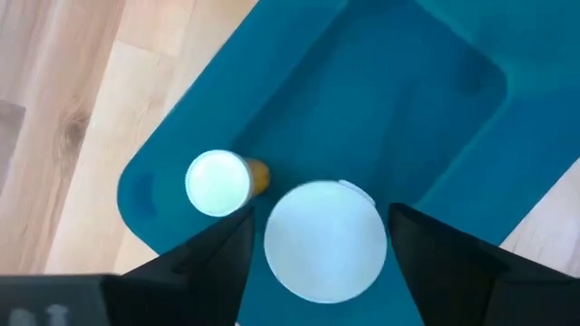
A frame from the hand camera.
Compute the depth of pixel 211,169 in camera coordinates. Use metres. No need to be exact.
0.12 metres
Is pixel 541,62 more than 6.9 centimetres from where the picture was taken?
yes
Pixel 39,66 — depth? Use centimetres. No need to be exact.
19 centimetres
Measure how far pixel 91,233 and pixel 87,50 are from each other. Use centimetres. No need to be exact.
12 centimetres
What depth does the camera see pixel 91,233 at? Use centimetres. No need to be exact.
19 centimetres
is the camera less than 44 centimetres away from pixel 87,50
yes
